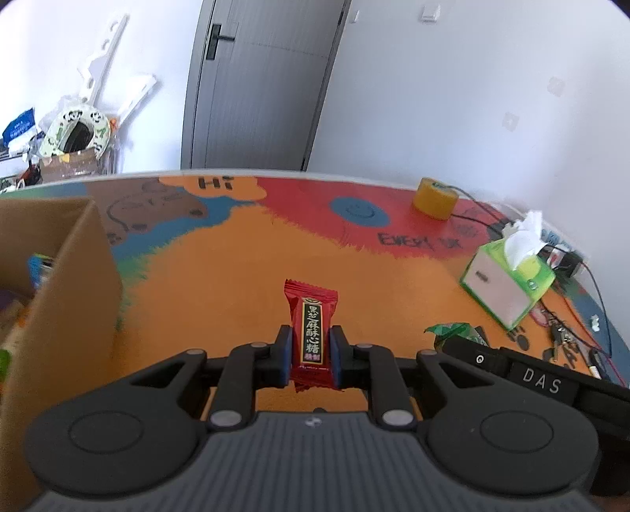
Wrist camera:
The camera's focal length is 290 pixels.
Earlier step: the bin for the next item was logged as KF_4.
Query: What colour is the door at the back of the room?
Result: The door is grey.
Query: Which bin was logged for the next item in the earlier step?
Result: The bin logged for the next item was KF_4.
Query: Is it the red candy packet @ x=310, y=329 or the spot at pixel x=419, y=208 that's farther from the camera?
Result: spot at pixel x=419, y=208
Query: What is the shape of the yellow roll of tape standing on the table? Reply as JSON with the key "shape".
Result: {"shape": "ring"}
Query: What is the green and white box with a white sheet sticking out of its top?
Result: It is a box of tissues.
